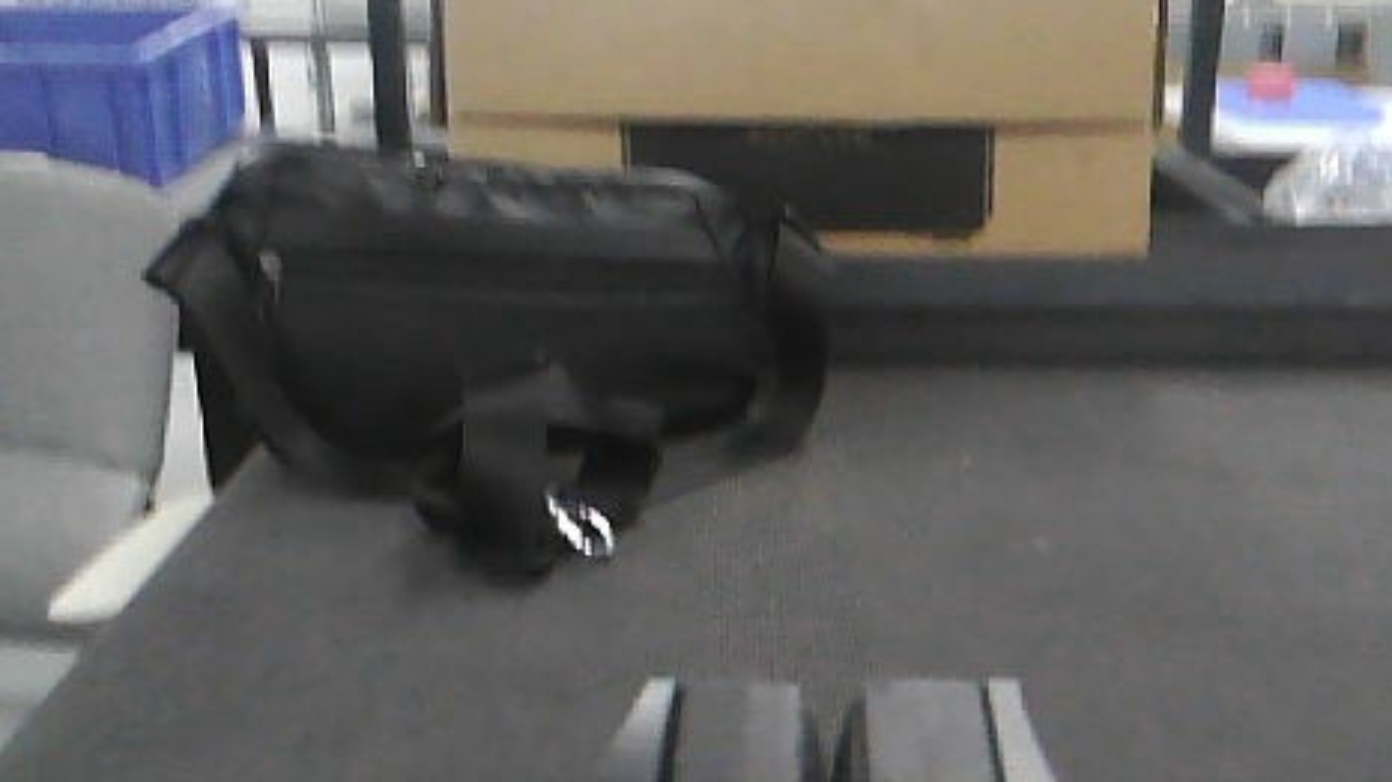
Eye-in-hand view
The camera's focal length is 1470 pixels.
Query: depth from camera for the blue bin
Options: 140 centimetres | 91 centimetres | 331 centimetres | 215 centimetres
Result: 140 centimetres
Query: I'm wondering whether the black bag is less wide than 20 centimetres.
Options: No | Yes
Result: No
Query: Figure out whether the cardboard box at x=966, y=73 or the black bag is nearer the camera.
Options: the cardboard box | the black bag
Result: the black bag
